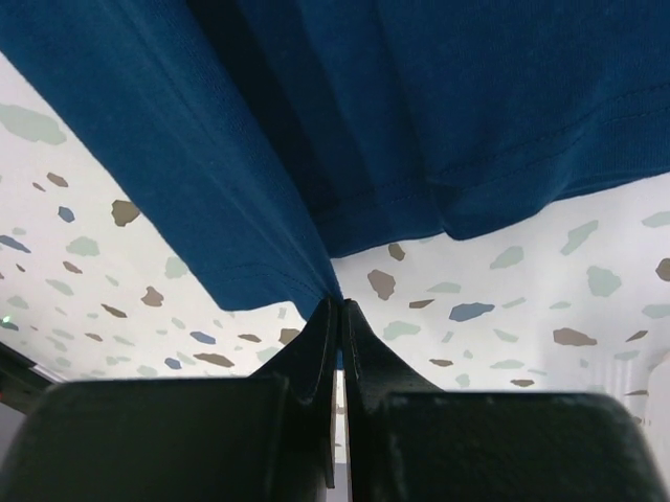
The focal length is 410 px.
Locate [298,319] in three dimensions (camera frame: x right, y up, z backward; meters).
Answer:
(-0.024, -0.033, -0.221)

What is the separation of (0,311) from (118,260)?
12.7cm

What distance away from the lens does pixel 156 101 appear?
0.433ft

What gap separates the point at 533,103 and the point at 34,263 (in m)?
0.247

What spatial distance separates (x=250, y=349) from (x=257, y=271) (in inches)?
3.45

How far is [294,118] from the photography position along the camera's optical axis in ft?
0.433

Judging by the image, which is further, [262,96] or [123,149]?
[123,149]

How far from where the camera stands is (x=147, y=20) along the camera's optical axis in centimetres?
10.9

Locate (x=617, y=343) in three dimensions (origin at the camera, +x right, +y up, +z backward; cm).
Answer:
(13.2, -4.2, -19.6)

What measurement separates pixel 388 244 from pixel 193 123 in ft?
0.283

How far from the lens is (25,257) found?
0.217m

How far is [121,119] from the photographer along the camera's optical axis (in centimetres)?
14.1

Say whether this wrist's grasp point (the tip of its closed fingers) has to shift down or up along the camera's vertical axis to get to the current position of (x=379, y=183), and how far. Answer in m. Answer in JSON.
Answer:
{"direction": "up", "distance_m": 0.044}

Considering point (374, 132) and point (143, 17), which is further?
point (374, 132)

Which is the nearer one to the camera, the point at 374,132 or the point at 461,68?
the point at 461,68

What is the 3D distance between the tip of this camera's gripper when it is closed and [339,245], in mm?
30

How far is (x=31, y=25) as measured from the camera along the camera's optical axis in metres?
0.122

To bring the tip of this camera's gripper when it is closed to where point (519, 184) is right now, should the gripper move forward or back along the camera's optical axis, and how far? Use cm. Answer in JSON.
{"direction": "back", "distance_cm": 3.2}

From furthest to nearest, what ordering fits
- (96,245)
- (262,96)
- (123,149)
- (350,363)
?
(96,245) > (123,149) > (262,96) > (350,363)

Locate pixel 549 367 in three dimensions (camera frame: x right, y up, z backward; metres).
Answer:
(0.110, -0.059, -0.219)

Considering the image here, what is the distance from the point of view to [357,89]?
0.122 meters

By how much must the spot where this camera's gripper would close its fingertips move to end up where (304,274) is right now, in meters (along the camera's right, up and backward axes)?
(-0.014, 0.011, -0.016)

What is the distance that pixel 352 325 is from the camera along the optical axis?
112mm

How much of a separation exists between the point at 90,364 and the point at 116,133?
229 mm

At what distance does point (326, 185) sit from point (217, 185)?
4.0cm

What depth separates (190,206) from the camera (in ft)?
0.536

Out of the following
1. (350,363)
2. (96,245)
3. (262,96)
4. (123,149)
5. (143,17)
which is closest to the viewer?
(350,363)
